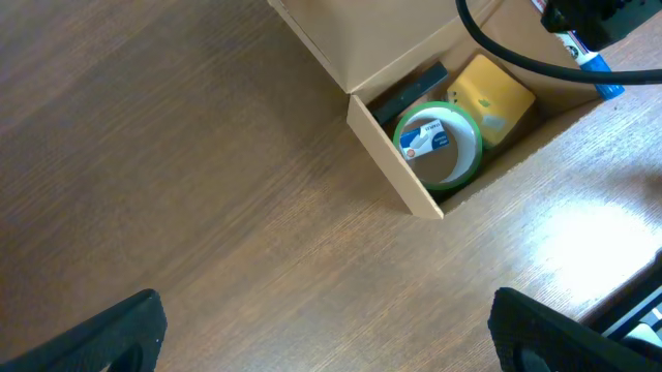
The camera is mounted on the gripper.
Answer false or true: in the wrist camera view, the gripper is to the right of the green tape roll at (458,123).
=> false
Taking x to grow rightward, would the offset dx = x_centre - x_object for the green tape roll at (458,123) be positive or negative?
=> negative
